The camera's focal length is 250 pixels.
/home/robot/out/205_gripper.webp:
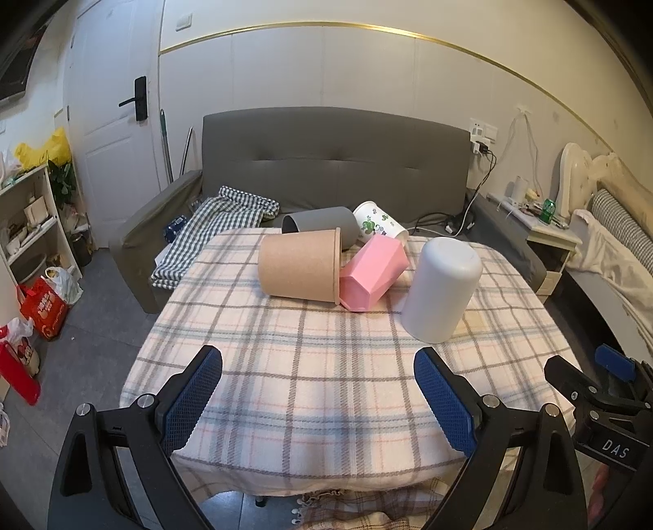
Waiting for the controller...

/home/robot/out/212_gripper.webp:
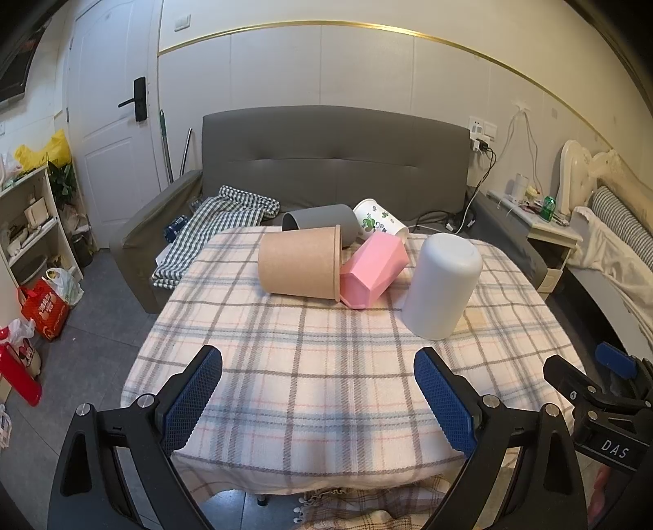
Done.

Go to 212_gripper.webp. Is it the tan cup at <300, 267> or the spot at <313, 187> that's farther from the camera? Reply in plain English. The spot at <313, 187> sits farther back.
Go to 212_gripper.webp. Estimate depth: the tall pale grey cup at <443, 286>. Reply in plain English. About 0.217 m from the camera.
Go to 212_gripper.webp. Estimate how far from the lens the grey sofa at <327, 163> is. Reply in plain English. The grey sofa at <327, 163> sits about 0.915 m away.
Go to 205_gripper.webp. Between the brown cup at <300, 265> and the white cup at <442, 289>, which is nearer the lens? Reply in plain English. It looks like the white cup is nearer.
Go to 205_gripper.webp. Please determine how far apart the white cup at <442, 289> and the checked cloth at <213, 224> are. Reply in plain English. ~0.770 m
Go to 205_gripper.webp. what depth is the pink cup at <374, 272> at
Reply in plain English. Looks like 0.276 m.
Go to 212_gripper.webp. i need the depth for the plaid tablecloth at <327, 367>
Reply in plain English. Around 0.229 m.
